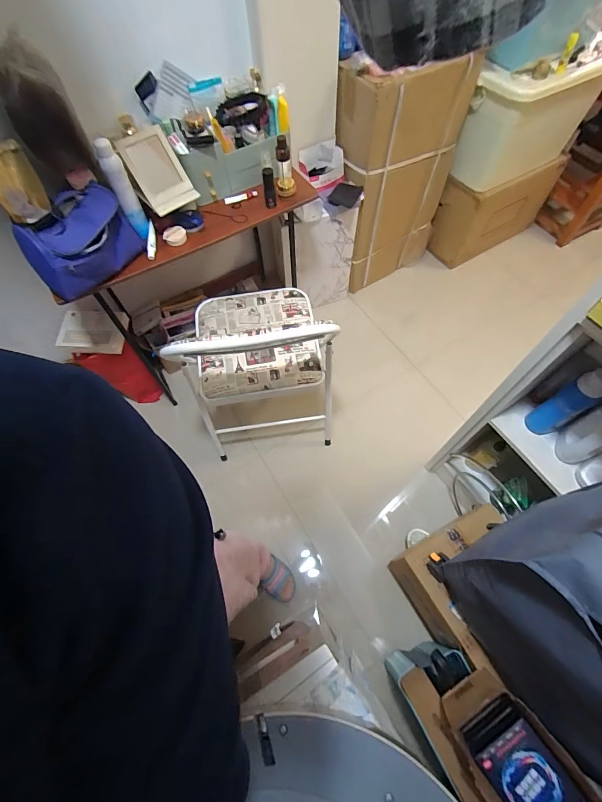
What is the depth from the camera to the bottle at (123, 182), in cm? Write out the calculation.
Opposite edges: (98, 137), (147, 237)
True size across the line of sight ~ 27.1 cm
Size in pixels = sqrt((147 - 98)**2 + (237 - 137)**2) = 111 px
Focal length ~ 360 px
Depth = focal length * true size / size in pixels = 360 * 27.1 / 111 = 87.9 cm
